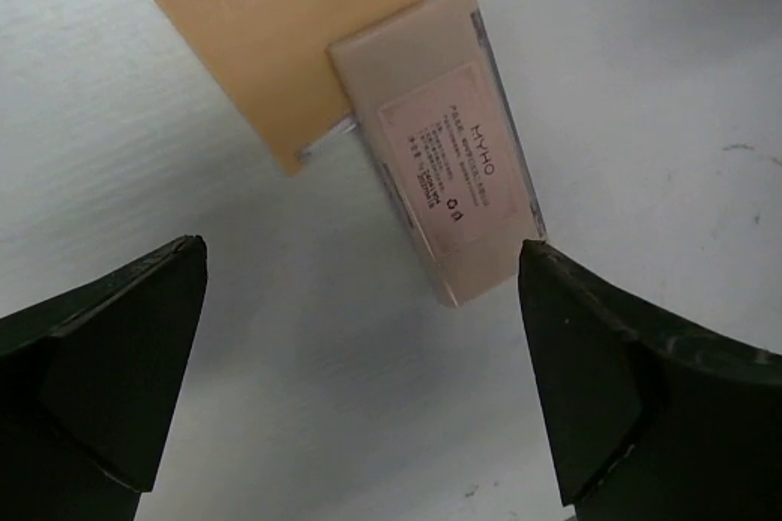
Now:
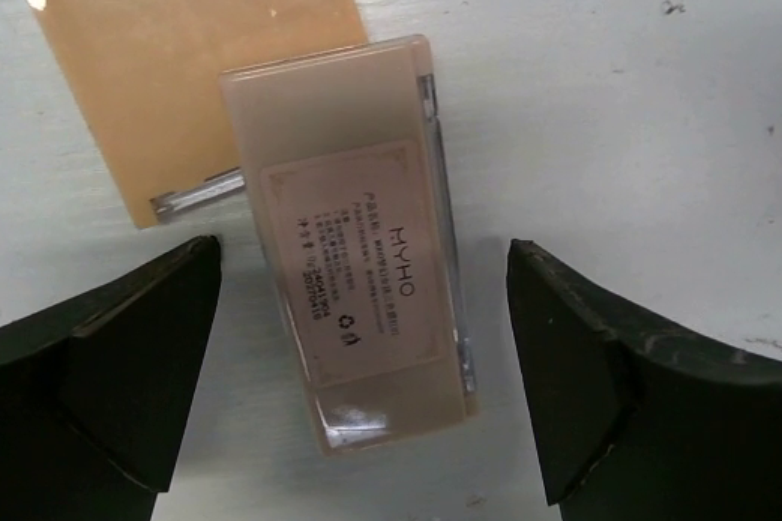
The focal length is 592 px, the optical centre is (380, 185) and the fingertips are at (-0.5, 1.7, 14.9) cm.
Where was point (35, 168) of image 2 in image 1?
[201, 150]
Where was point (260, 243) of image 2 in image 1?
[375, 166]
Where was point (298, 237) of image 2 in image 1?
[410, 151]
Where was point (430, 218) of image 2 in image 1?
[496, 113]
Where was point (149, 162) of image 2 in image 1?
[286, 125]
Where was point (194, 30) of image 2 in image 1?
[299, 18]
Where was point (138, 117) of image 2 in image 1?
[274, 93]
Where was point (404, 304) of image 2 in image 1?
[489, 180]
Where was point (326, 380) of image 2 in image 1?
[446, 250]
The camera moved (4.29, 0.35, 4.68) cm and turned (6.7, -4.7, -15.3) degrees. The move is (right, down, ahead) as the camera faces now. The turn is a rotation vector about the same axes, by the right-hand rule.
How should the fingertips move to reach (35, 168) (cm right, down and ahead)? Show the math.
Same point in image 1: (201, 150)
Lens distortion: small
Without the rotation = (201, 150) rotated by (-6.7, 4.7, 15.3) degrees = (259, 180)
Parallax in x = 259 − 35 = 224 px
Pixels from centre = 259 − 380 = -121 px
Depth = (focal length × move right − pixels from centre × move ahead) / parallax = (592 × 4.29 − (-121) × 4.68) / 224 = (2539.68 − (-566.28)) / 224 = 3105.96 / 224 = 13.9 cm
Right of the camera = (x − centre x) × depth / focal length = (35 − 380) × 13.9 / 592 = -8.1 cm
Down from the camera = (y − centre y) × depth / focal length = (168 − 185) × 13.9 / 592 = -0.4 cm
From the fingertips = (right, down, depth) − fingertips = (-8.1, -0.4, 13.9) − (-0.5, 1.7, 14.9) = (-7.6, -2.1, -1.0) cm
Would closing now pinch that exact spot? no
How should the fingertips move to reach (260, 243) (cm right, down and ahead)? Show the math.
Same point in image 1: (375, 166)
Lens distortion: small
Without the rotation = (375, 166) rotated by (-6.7, 4.7, 15.3) degrees = (419, 240)
Parallax in x = 419 − 260 = 159 px
Pixels from centre = 419 − 380 = 39 px
Depth = (focal length × move right − pixels from centre × move ahead) / parallax = (592 × 4.29 − 39 × 4.68) / 159 = (2539.68 − 182.52) / 159 = 2357.16 / 159 = 14.8 cm
Right of the camera = (x − centre x) × depth / focal length = (260 − 380) × 14.8 / 592 = -3.0 cm
Down from the camera = (y − centre y) × depth / focal length = (243 − 185) × 14.8 / 592 = 1.5 cm
From the fingertips = (right, down, depth) − fingertips = (-3.0, 1.5, 14.8) − (-0.5, 1.7, 14.9) = (-2.5, -0.2, -0.1) cm
Would closing now pinch that exact spot? maybe
